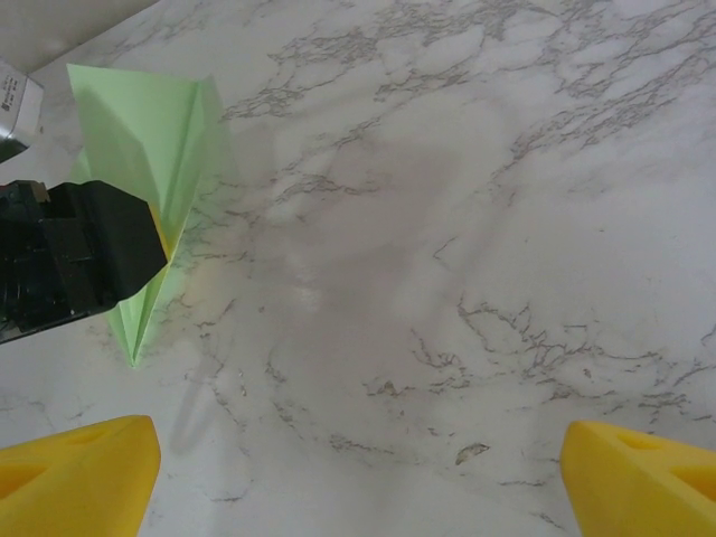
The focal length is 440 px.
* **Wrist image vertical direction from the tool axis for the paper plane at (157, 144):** up
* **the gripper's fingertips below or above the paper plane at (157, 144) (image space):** below
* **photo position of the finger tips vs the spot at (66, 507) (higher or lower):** higher
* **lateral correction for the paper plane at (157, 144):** left
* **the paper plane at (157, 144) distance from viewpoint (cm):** 30.4
